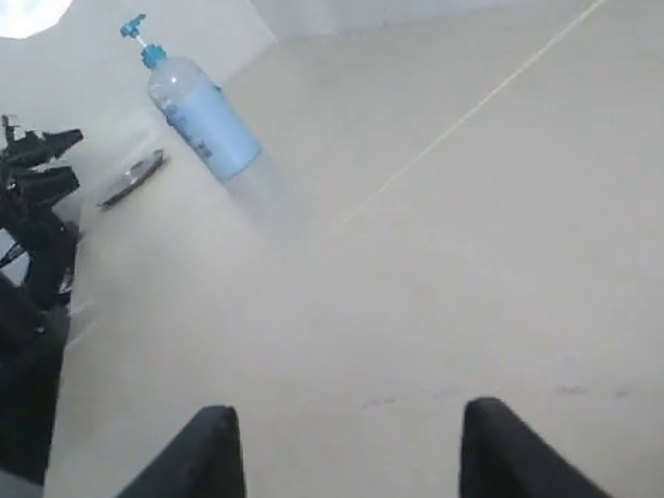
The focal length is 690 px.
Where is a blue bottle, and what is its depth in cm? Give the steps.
Pixel: (204, 122)
Edge pixels: (163, 114), (206, 77)
Apparent size = sqrt((206 - 163)^2 + (114 - 77)^2) = 57 px
Actual size ≈ 8.5 cm
Distance = focal length * actual size / apparent size = 690 * 8.5 / 57 = 102.9 cm
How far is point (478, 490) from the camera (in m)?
0.10
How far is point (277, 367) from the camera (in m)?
0.54
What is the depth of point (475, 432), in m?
0.10
